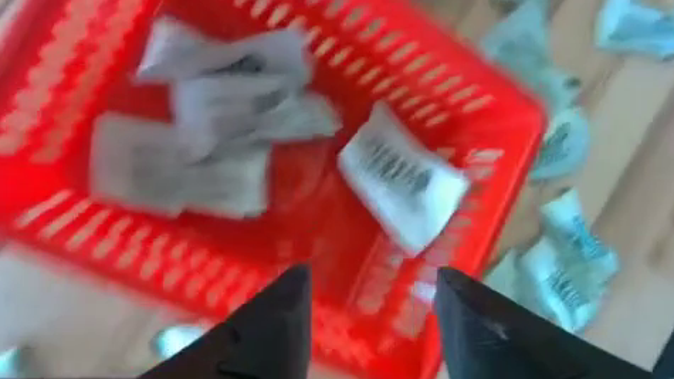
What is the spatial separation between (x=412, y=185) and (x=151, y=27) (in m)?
0.116

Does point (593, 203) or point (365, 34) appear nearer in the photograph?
point (365, 34)

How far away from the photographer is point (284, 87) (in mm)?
178

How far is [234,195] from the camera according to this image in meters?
0.177

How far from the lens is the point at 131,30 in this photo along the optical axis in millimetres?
164

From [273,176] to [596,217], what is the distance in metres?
0.180

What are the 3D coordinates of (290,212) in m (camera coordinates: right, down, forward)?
(-0.019, 0.010, 0.190)

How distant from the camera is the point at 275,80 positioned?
0.578 feet

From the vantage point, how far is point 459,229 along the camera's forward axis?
0.171 meters

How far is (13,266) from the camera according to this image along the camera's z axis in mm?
162

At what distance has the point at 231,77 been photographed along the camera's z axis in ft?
0.565

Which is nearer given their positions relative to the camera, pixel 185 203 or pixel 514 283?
pixel 185 203

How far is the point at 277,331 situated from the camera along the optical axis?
7.2 cm

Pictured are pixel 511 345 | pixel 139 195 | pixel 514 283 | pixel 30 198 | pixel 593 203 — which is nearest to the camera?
pixel 511 345

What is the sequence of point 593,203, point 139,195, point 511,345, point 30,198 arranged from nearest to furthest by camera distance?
1. point 511,345
2. point 30,198
3. point 139,195
4. point 593,203

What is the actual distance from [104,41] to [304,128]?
0.076 m

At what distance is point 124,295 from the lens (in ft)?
0.569

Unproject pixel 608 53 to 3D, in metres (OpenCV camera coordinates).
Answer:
(0.145, -0.073, 0.248)

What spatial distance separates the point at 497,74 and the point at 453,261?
0.070 metres

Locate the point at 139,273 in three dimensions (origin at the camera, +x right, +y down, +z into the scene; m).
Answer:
(-0.060, 0.025, 0.137)

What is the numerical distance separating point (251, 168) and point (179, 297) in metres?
0.059

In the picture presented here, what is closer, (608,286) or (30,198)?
(30,198)

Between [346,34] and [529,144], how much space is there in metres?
0.078
